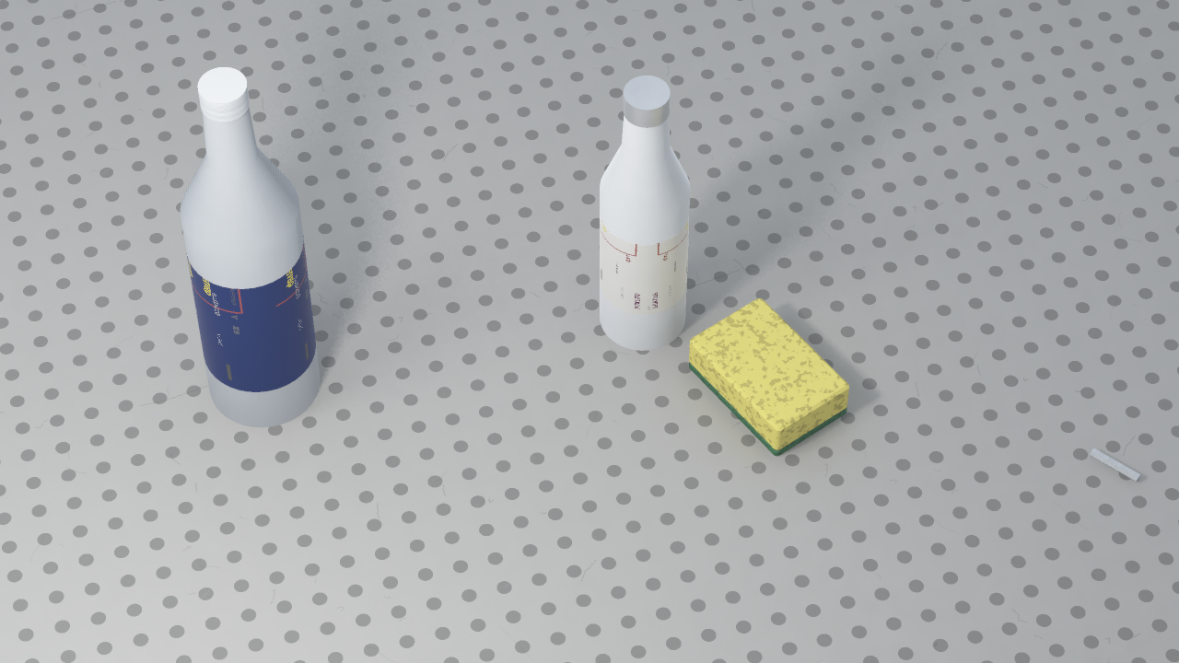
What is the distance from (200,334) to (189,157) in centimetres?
22.8

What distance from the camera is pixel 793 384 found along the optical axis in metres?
2.05

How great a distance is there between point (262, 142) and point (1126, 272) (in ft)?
2.07

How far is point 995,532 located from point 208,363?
21.11 inches

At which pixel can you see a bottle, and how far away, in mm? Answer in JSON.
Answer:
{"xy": [644, 226], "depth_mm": 2004}

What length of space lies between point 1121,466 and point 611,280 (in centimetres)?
36.5

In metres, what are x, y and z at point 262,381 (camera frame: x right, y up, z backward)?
(-0.218, -0.033, -2.030)

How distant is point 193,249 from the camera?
76.39 inches

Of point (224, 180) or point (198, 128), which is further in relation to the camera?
point (198, 128)

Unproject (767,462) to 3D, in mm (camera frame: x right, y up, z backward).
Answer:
(120, -88, -2051)

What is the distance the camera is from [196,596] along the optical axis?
1986 mm

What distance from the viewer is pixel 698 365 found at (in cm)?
208.3

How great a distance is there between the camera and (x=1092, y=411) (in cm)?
207.7

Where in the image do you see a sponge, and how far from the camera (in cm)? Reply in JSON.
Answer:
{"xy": [768, 377], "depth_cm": 205.6}

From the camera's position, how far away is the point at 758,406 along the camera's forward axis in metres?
2.04

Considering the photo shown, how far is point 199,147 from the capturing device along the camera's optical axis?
222.6 cm

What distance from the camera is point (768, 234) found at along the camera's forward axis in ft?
7.13

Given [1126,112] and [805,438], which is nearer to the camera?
[805,438]

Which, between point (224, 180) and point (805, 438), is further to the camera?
point (805, 438)
